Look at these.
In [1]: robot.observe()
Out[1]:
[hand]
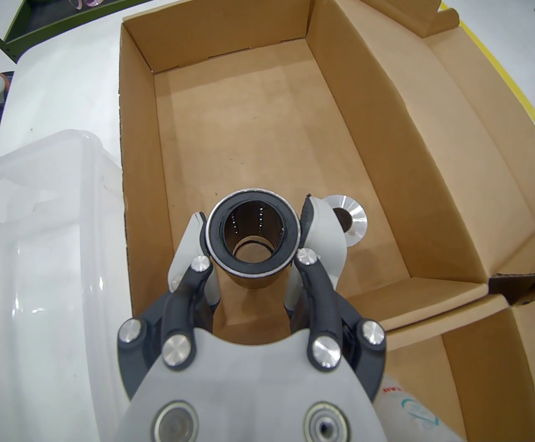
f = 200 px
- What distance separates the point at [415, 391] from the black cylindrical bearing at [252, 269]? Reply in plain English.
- The direct distance between the point at [415, 391] and the black cylindrical bearing at [252, 269] works out to 7.1 in.
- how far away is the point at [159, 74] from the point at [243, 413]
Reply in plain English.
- Straight-line distance, the point at [243, 413] to the point at [159, 74]: 12.8 in.
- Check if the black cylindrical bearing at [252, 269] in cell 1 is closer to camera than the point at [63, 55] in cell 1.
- yes
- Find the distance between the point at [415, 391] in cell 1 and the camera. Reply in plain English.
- From where the picture was taken, the point at [415, 391] in cell 1 is about 5.7 in away.
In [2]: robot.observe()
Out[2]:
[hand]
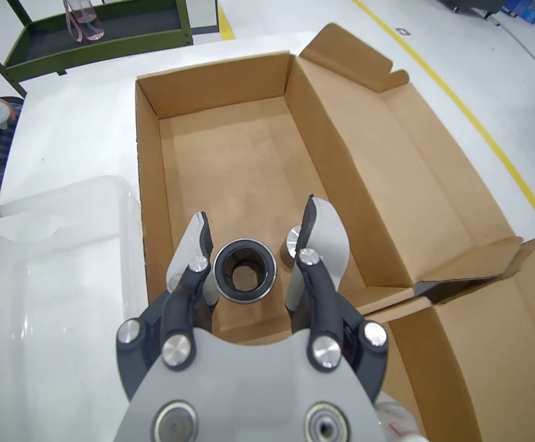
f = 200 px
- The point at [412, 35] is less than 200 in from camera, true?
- yes
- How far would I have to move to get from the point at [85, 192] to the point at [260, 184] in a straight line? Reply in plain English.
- Between the point at [85, 192] and the point at [260, 184], the distance is 7.0 in.
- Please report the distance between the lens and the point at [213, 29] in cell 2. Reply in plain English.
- The point at [213, 29] in cell 2 appears at a camera distance of 56.3 in.
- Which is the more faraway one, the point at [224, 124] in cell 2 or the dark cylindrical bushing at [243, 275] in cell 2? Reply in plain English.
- From the camera's viewpoint, the farther of the point at [224, 124] in cell 2 and the dark cylindrical bushing at [243, 275] in cell 2 is the point at [224, 124] in cell 2.
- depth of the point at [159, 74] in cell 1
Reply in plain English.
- The point at [159, 74] in cell 1 is at a depth of 9.7 in.
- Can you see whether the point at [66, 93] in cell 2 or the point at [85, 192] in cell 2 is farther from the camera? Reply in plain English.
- Of the point at [66, 93] in cell 2 and the point at [85, 192] in cell 2, the camera is farther from the point at [66, 93] in cell 2.
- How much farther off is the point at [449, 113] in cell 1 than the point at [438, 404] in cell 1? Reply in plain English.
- Subtracting the depth of the point at [438, 404] in cell 1 from that of the point at [449, 113] in cell 1 gives 1.1 in.
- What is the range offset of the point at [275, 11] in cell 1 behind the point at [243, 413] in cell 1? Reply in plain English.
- Relative to the camera, the point at [275, 11] in cell 1 is deeper than the point at [243, 413] in cell 1 by 6.6 in.
